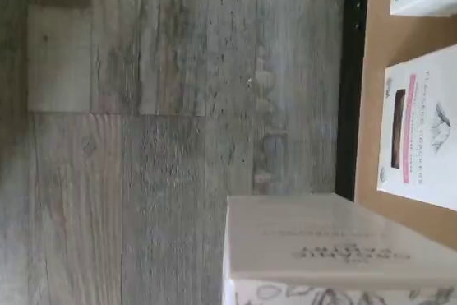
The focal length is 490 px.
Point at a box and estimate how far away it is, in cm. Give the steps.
Position in the image: (427, 145)
Edges: (426, 55), (426, 202)
Apparent size = 202 - 55 = 147 px
True size ≈ 11.8 cm
Distance = focal length * true size / apparent size = 490 * 11.8 / 147 = 39.3 cm
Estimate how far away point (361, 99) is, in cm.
48.5
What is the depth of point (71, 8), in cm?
51.4
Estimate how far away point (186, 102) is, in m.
0.534
